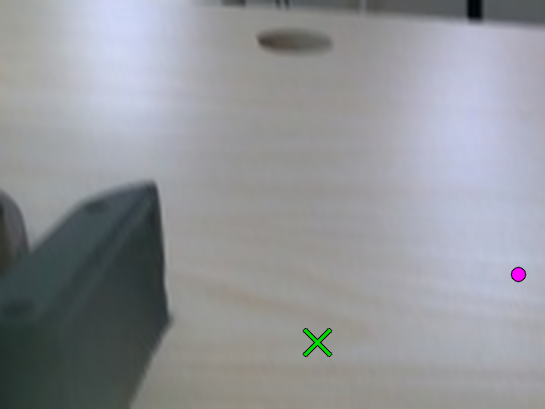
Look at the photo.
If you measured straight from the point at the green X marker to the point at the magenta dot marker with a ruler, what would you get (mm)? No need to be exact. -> About 78 mm.
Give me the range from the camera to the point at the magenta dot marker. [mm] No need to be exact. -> About 224 mm.
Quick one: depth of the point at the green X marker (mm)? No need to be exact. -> About 196 mm.
